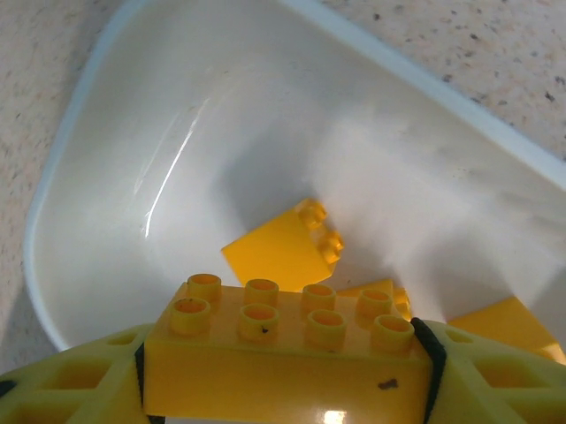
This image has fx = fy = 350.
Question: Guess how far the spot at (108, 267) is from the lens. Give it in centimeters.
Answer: roughly 16.8 cm

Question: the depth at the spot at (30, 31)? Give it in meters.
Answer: roughly 0.199 m

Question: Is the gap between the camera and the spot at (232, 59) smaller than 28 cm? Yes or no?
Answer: yes

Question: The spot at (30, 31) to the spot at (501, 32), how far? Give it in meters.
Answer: roughly 0.244 m

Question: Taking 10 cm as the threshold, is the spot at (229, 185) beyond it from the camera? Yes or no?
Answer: yes

